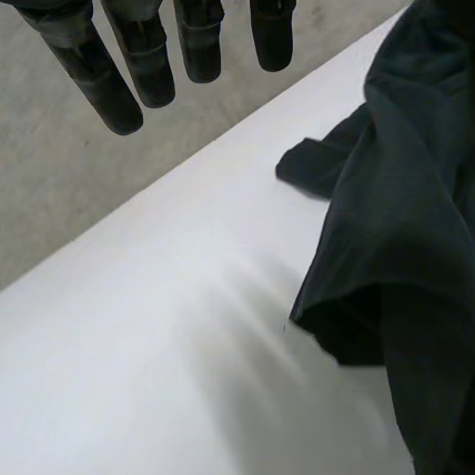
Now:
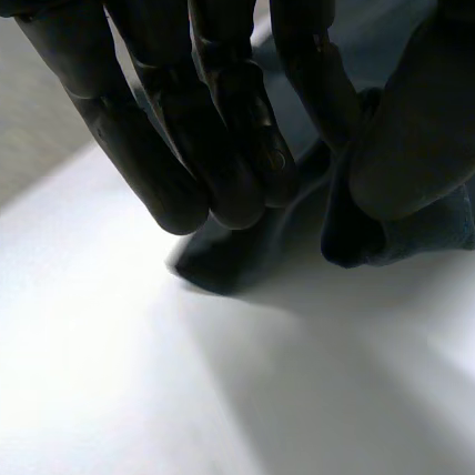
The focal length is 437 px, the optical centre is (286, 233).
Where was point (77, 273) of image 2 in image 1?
[96, 337]
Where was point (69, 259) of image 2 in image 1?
[87, 320]
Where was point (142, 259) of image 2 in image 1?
[166, 323]
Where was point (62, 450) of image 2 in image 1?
out of view
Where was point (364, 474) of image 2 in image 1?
out of view
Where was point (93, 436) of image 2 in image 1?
out of view
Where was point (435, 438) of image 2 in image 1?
out of view
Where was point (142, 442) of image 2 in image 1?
out of view
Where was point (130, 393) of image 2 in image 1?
out of view
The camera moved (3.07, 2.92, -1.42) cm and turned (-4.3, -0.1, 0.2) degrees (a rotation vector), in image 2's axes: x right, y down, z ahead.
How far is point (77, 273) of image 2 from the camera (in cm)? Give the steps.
Same point in image 1: (96, 337)
Lens distortion: small
With the camera's turn undone = (96, 337) rotated by (4.3, 0.1, -0.2) degrees = (100, 303)
Parallax in y = 303 - 273 = 30 px
Pixels from centre = 303 - 233 = 70 px
Depth = (focal length * move down - pixels from centre * move ahead) / parallax = (437 * 2.92 - 70 * (-1.42)) / 30 = (1276.04 - (-99.4)) / 30 = 1375.44 / 30 = 45.8 cm
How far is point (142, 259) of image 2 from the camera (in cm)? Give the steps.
Same point in image 1: (166, 323)
Lens distortion: small
With the camera's turn undone = (166, 323) rotated by (4.3, 0.1, -0.2) degrees = (169, 290)
Parallax in y = 290 - 259 = 31 px
Pixels from centre = 290 - 233 = 57 px
Depth = (focal length * move down - pixels from centre * move ahead) / parallax = (437 * 2.92 - 57 * (-1.42)) / 31 = (1276.04 - (-80.94)) / 31 = 1356.98 / 31 = 43.8 cm
